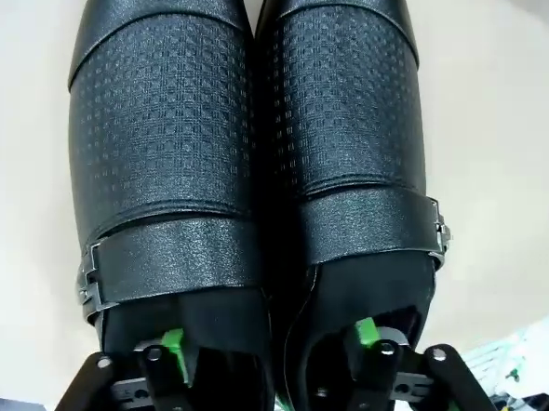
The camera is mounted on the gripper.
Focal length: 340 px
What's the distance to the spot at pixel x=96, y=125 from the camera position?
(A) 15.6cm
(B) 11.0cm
(B)
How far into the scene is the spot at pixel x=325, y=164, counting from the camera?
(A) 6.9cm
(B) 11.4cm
(B)
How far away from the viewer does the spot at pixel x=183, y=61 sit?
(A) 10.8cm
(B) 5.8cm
(A)
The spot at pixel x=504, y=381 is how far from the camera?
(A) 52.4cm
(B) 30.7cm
(A)
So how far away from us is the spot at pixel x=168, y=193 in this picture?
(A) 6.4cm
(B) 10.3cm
(B)
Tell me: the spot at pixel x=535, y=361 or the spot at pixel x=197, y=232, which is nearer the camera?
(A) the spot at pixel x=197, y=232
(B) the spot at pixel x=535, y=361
(A)
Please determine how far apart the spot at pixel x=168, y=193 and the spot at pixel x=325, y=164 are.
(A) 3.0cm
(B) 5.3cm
(B)
